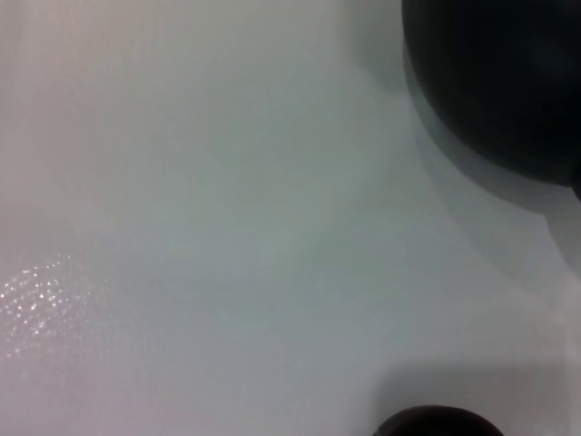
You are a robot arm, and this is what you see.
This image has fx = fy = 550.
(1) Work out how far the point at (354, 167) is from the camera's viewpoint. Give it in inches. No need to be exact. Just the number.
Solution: 9
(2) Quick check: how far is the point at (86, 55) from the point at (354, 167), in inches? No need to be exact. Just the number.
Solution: 4
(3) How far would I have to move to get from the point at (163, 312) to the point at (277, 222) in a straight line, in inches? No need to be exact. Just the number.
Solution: 2
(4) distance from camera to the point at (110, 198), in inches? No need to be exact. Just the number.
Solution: 8
